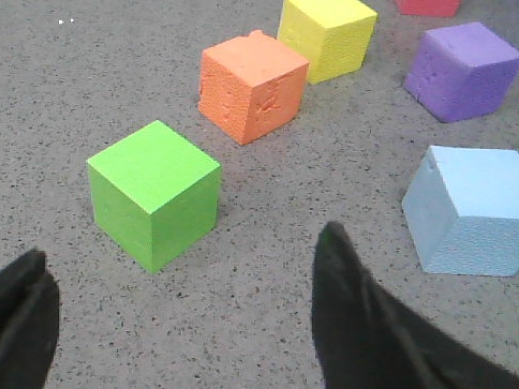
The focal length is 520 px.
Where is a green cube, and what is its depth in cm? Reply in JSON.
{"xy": [154, 183], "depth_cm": 31.3}
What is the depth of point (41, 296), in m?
0.100
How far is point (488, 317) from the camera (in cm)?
33.1
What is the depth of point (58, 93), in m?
0.469
